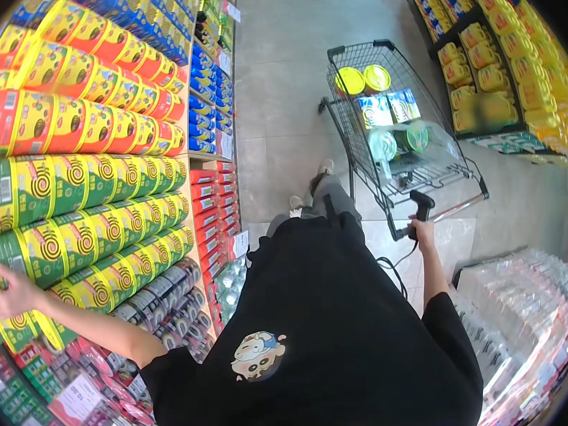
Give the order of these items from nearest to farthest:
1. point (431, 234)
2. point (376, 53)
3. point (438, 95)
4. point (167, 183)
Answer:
point (431, 234)
point (167, 183)
point (376, 53)
point (438, 95)

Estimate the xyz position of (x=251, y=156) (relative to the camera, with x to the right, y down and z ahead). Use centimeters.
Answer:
(-24.5, -42.9, 160.6)

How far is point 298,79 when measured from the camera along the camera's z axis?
1.40m

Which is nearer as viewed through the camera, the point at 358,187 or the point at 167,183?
the point at 167,183

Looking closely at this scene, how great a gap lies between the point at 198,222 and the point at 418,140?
3.493 feet

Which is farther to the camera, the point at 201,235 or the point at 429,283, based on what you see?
the point at 201,235

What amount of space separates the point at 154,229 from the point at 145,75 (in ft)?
1.83

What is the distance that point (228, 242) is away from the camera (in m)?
1.26

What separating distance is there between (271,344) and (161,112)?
0.83 meters

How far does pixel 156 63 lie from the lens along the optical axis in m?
0.55

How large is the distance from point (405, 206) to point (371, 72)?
2.306 ft

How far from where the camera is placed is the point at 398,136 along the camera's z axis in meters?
0.92

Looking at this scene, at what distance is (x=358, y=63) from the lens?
0.87 meters

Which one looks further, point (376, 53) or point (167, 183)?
point (376, 53)

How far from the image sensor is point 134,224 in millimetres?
522

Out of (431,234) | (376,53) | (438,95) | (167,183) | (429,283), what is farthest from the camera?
(438,95)

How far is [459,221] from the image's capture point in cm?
147.7

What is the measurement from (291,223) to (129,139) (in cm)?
54.5

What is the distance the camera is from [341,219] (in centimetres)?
58.8

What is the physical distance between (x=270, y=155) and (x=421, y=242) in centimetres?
125.2

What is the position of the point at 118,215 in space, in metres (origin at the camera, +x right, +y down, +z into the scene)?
(-0.441, 0.003, 0.464)

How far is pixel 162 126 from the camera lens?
64.6 cm

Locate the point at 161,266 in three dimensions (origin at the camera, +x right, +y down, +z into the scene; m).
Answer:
(-0.413, 0.178, 0.643)
